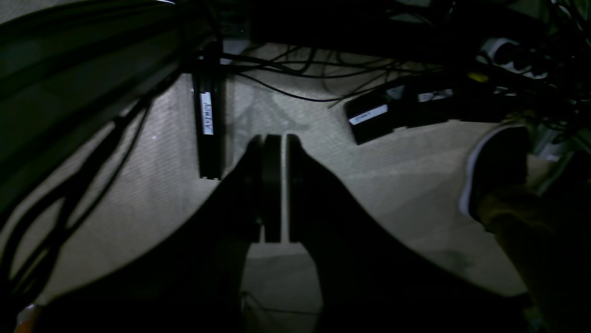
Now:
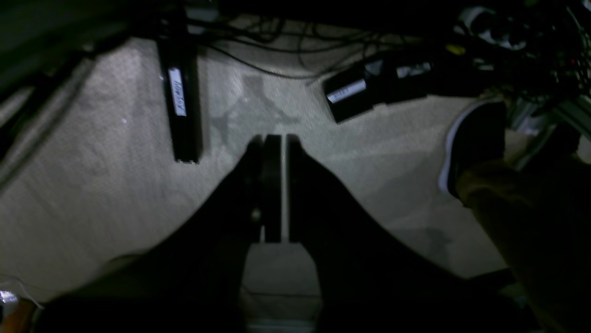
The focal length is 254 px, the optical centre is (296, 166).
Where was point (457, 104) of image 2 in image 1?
[479, 129]
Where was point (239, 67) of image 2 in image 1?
[265, 90]
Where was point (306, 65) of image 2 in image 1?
[329, 89]
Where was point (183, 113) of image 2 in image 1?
[210, 132]
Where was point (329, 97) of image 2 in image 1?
[351, 119]
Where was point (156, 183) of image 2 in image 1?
[179, 197]
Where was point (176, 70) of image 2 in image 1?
[207, 93]
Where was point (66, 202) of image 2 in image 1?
[93, 212]
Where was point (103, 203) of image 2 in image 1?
[128, 214]
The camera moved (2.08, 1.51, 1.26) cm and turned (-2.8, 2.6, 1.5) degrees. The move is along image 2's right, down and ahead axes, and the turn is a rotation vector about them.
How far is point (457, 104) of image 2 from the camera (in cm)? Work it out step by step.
Same point in image 1: (479, 129)
Lens distortion: small
Corrected for the turn = (479, 129) rotated by (2.8, -2.6, -1.5) degrees = (462, 113)
Disparity in y = 113 − 104 = 9 px, too small to triangulate
Depth ≈ 59.3 cm
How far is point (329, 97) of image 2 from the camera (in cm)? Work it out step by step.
Same point in image 1: (351, 119)
Lens distortion: small
Corrected for the turn = (351, 119) rotated by (2.8, -2.6, -1.5) degrees = (338, 105)
Disparity in x = 338 − 329 = 9 px, too small to triangulate
Depth ≈ 52.3 cm
